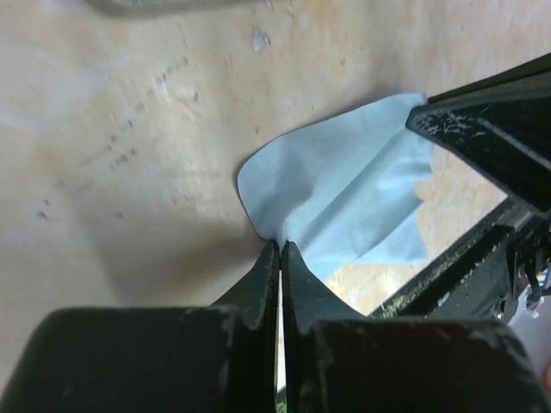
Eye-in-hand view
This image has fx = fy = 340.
hey which is further back, point <421, 222> or point <515, 128>

Point <421, 222>

Let me know the depth of point <83, 219>.

105 millimeters

Please compare point <298, 300> and point <500, 90> and say which is nearer to the camera.

Point <298, 300>

Which is nearest the camera out of point <455, 200> and point <520, 118>?

Point <520, 118>

